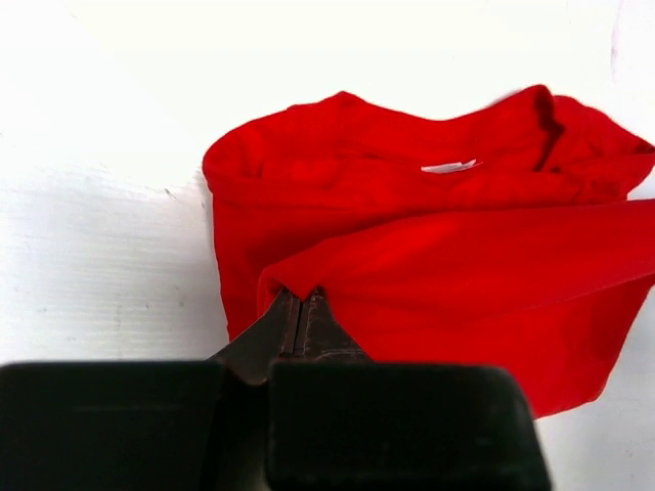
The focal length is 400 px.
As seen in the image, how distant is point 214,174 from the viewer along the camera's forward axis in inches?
7.89

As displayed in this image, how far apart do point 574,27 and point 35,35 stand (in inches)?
12.09

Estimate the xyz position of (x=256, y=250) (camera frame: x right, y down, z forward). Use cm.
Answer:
(-3.3, 0.0, 21.2)

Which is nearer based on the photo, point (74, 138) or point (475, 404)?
point (475, 404)

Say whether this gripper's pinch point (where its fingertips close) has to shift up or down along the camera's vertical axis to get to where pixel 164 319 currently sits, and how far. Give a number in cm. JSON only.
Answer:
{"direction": "down", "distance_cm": 2.2}

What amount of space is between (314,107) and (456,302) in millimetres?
123

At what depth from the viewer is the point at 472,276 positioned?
0.18 m

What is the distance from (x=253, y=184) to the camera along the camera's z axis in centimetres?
20.5

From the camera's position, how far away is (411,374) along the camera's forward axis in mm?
34

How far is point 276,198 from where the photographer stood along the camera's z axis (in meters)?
0.21

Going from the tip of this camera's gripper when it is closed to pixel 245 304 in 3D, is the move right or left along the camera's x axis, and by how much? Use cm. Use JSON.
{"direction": "left", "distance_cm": 3.6}

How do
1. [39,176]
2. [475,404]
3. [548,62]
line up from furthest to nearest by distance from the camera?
[548,62] → [39,176] → [475,404]

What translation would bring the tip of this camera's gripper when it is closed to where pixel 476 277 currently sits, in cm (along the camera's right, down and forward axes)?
(7.5, -0.4, 2.8)

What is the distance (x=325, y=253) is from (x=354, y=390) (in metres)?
0.14

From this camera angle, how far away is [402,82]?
232 millimetres

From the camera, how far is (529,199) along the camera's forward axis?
9.68 inches

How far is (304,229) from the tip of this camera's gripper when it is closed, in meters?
0.07

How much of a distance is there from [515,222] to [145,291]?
7.52 inches

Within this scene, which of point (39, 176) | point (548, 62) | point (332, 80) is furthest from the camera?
point (548, 62)

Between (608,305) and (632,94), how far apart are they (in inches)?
5.78

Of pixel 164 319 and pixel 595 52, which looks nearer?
pixel 164 319

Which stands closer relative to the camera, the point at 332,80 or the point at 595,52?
the point at 332,80

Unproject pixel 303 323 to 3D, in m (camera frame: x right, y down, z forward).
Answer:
(-0.004, 0.019, 0.104)

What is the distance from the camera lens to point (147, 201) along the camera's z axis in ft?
0.68

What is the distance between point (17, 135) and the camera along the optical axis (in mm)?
188

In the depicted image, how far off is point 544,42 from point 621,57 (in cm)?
6.3

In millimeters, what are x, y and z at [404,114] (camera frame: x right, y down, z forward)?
(49, -77, 229)
